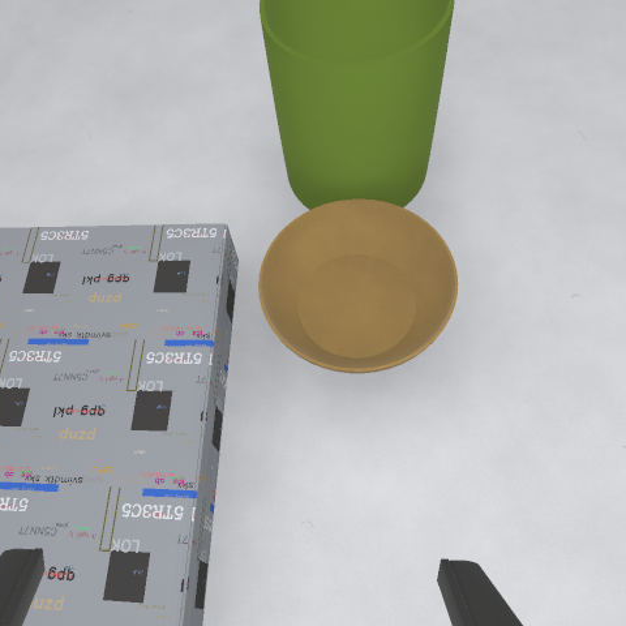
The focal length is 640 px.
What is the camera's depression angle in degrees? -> 63 deg.
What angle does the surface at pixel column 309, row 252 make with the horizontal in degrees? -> 50 deg.
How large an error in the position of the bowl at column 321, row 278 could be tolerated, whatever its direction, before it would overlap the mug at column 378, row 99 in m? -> 0.005 m.
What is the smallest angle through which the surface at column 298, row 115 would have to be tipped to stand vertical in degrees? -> 0 deg.
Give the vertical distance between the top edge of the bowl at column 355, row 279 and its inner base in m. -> 0.023 m.
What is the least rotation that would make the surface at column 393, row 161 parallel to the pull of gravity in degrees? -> 1 deg.
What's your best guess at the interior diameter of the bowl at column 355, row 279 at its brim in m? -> 0.081 m.
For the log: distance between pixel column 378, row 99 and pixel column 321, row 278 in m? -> 0.088 m.
